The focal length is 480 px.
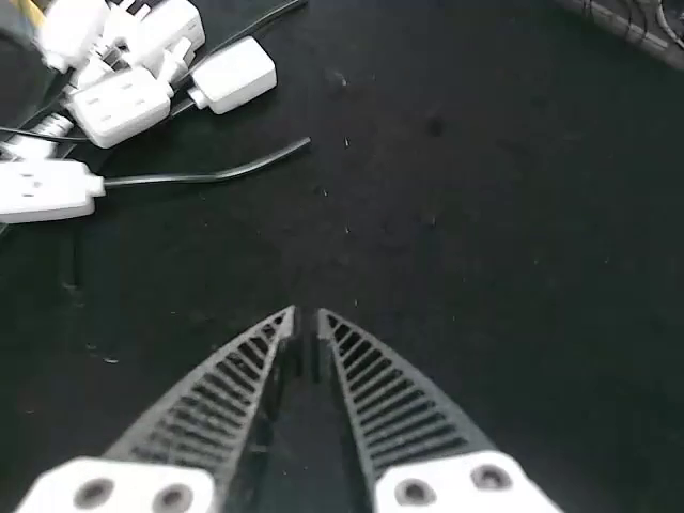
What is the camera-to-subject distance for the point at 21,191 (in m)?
0.263

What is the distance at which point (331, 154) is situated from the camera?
30.6cm

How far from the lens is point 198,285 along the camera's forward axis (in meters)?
0.273

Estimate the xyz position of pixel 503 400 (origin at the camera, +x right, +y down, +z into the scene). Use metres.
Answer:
(0.093, 0.084, 0.270)

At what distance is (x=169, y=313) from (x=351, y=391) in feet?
0.628

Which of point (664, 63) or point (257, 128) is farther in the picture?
point (664, 63)

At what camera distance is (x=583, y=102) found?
33.6cm

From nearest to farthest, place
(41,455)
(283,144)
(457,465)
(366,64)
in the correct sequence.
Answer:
1. (457,465)
2. (41,455)
3. (283,144)
4. (366,64)

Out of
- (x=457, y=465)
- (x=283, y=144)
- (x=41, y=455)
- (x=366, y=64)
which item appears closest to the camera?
(x=457, y=465)

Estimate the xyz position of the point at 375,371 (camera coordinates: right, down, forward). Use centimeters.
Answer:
(0.9, 2.8, 11.0)

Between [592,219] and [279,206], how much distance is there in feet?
0.648

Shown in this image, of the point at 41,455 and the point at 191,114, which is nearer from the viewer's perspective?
the point at 41,455

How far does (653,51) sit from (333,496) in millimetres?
374

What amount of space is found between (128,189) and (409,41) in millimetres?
212

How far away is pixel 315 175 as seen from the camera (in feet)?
0.986

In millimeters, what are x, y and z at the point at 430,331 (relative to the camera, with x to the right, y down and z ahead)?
(54, 47, 278)

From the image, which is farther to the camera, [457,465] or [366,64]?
[366,64]

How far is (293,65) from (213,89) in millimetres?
57

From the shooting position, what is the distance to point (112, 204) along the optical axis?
11.12 inches

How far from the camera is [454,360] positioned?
10.80 inches

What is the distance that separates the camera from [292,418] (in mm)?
248

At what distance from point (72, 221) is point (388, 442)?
0.254 m

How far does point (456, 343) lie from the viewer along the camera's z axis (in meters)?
0.277
